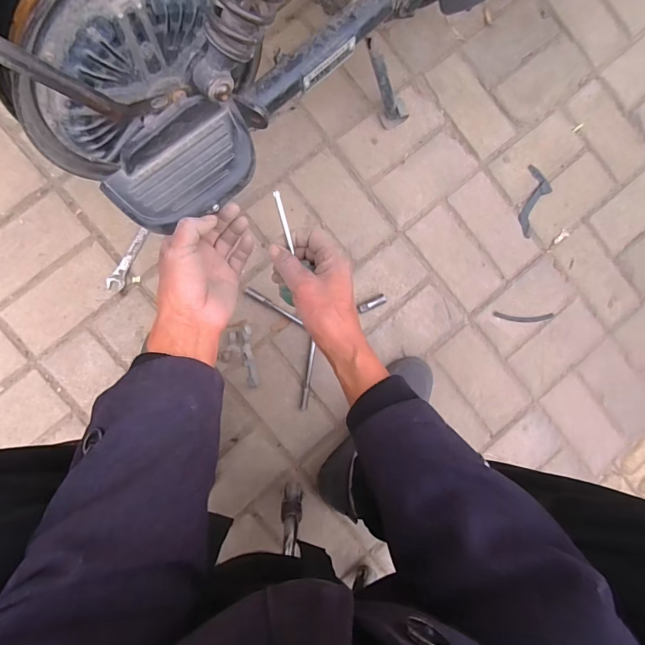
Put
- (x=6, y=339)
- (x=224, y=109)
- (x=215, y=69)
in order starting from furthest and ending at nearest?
(x=6, y=339)
(x=224, y=109)
(x=215, y=69)

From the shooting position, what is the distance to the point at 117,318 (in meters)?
0.62

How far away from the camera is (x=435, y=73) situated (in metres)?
0.69

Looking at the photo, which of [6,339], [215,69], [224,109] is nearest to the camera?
[215,69]

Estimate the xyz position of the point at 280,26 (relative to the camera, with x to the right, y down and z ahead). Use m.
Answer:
(-0.072, -0.510, 0.657)

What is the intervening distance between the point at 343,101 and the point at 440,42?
0.706 ft

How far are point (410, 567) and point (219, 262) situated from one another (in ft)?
1.08

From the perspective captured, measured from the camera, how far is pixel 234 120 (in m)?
0.37

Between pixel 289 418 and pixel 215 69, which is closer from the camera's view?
pixel 215 69

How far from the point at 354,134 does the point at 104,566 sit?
67.4 cm

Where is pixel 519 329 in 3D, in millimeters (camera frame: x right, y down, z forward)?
(363, 12, 700)

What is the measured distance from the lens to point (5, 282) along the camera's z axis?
23.76 inches

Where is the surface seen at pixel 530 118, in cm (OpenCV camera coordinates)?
(38.9, -38.0, 71.1)

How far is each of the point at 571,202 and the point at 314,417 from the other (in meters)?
0.62

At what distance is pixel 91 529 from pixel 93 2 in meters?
0.38

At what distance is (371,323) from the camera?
66.6 cm

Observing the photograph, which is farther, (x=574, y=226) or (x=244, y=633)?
(x=574, y=226)

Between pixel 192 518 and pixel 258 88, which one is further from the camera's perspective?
pixel 258 88

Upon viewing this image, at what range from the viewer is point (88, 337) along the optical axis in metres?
0.61

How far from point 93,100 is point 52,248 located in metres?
0.40

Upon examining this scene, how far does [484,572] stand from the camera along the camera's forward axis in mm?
242

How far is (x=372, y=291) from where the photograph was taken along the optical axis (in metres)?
0.67

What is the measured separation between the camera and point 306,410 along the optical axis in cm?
64.9
